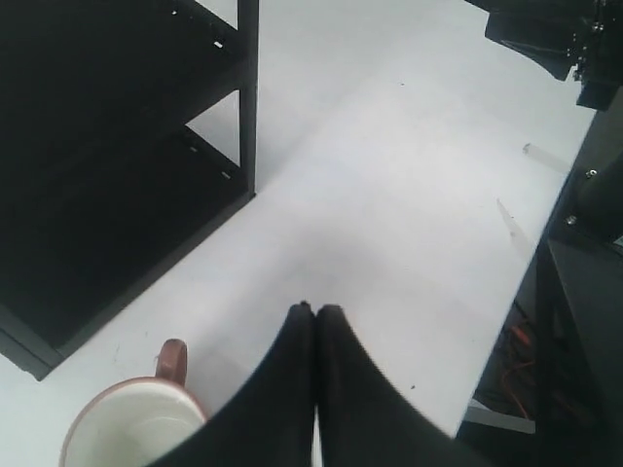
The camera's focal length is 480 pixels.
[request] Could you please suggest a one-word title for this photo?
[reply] Tabletop
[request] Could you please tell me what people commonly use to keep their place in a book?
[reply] A bookmark
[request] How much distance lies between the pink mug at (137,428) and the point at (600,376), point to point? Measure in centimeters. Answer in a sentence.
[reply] That's roughly 39.4 centimetres.
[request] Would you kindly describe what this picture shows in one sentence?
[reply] A black gripper is above a white table with a mug at the lower left, a dark shelf-like structure at the upper left, and dark equipment along the right side.
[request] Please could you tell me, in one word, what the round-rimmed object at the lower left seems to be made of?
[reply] Ceramic
